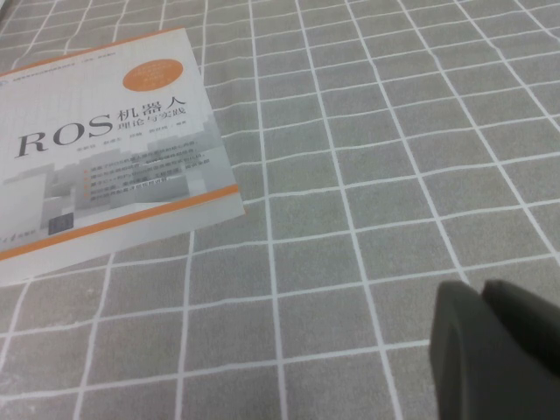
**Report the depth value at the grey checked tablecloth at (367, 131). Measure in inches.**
Its depth is about 13.7 inches.

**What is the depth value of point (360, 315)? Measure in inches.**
It's roughly 9.7 inches from the lens.

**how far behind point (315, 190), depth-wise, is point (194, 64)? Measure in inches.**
4.0 inches.

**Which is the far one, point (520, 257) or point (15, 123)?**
Point (15, 123).

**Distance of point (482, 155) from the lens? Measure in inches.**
Approximately 12.2 inches.

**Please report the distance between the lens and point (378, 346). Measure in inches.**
Roughly 9.2 inches from the viewpoint.

